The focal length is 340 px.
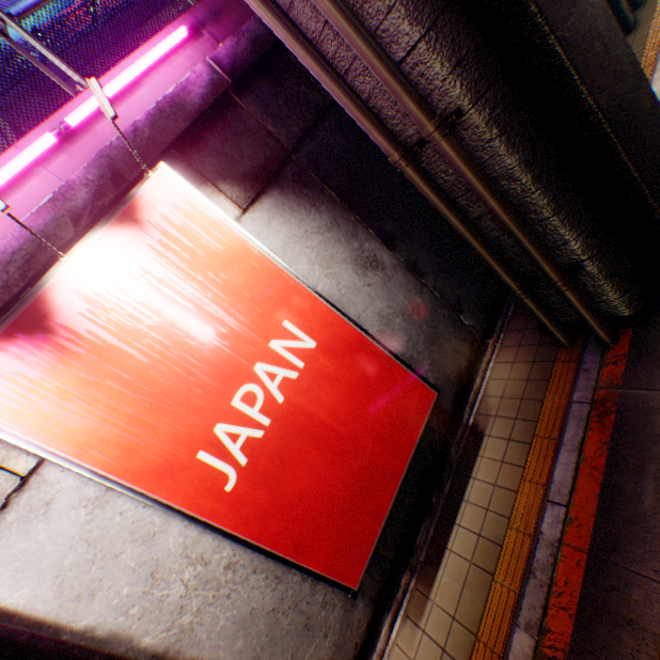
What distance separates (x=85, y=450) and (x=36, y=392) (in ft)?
2.00

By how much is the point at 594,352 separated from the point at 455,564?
3.51 m

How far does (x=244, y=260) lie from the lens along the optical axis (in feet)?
12.2

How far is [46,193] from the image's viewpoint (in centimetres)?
374

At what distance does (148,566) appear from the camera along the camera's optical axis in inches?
141

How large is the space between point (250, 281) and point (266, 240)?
1.07m

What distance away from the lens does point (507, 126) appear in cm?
357

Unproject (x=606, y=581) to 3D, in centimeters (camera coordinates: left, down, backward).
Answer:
(-274, 250, -342)

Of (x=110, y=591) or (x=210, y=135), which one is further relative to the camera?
(x=210, y=135)

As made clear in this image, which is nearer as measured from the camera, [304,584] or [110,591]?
[110,591]

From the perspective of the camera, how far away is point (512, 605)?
12.7ft

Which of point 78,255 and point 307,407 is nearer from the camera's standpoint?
point 78,255

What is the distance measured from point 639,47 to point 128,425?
13866 millimetres

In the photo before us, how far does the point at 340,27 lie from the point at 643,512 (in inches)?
220

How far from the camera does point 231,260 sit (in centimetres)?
364

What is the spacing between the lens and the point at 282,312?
3.86 metres

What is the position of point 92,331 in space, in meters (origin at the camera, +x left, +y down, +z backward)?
(2.09, 0.01, -2.99)

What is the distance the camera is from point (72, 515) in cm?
332

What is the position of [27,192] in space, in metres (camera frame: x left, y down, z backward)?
(3.26, -1.48, -3.66)

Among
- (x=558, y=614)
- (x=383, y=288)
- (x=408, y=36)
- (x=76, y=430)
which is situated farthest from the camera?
(x=383, y=288)

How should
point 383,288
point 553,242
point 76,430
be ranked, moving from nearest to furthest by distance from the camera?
1. point 76,430
2. point 553,242
3. point 383,288

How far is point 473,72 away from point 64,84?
495 centimetres

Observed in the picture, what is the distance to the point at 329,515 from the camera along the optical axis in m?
3.88
